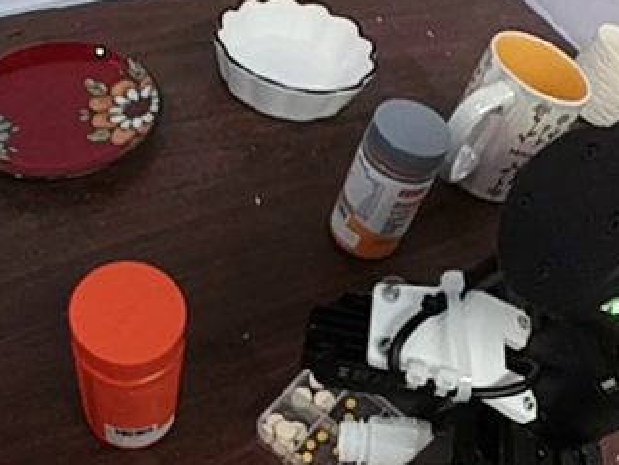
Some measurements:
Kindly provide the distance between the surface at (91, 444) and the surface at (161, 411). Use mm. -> 59 millimeters
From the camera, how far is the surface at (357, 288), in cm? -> 44.3 centimeters
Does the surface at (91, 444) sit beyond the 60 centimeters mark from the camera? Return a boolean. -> false
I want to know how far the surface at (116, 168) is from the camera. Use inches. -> 18.2 inches
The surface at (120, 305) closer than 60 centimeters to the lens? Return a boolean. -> true
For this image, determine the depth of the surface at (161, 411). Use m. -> 0.309 meters
